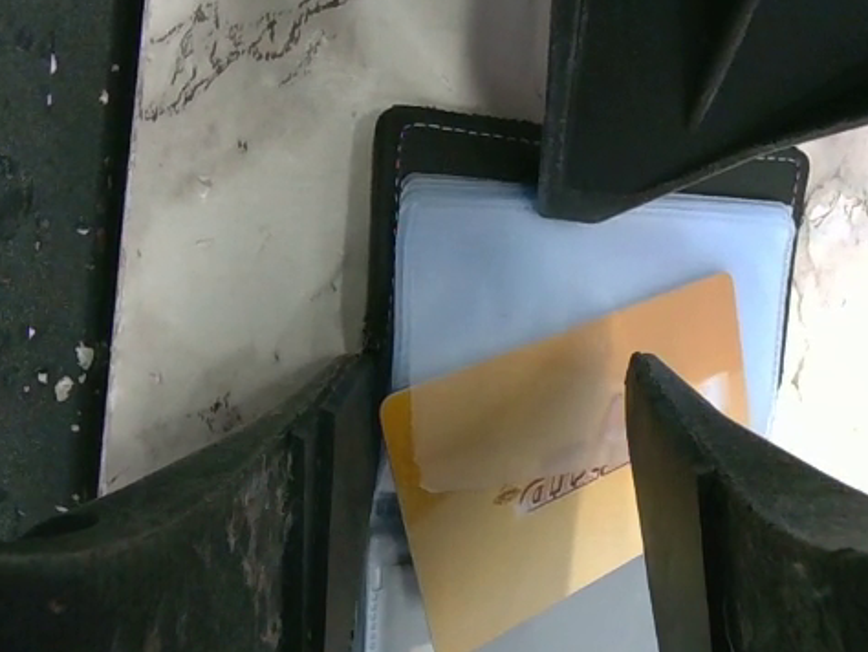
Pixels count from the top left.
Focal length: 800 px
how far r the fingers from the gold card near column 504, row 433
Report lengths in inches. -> 0.6 in
